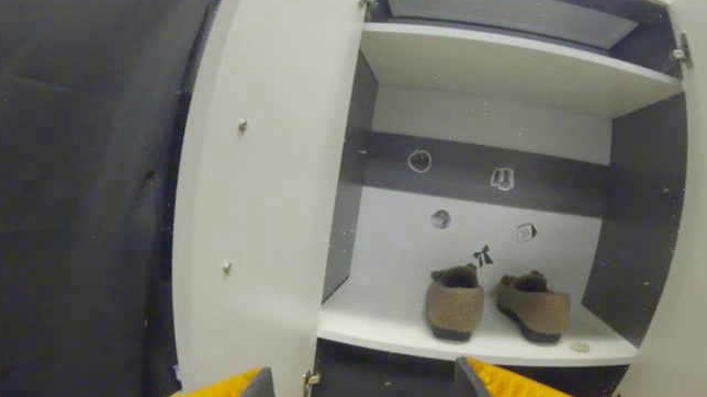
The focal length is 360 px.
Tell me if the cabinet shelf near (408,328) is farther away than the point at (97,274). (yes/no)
No.

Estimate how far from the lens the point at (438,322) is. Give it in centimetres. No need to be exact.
46 centimetres.

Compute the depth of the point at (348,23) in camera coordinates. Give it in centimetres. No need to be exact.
39 centimetres.

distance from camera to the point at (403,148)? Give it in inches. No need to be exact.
27 inches.

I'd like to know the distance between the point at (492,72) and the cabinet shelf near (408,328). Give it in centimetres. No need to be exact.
47 centimetres.

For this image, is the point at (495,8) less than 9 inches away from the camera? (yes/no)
No.

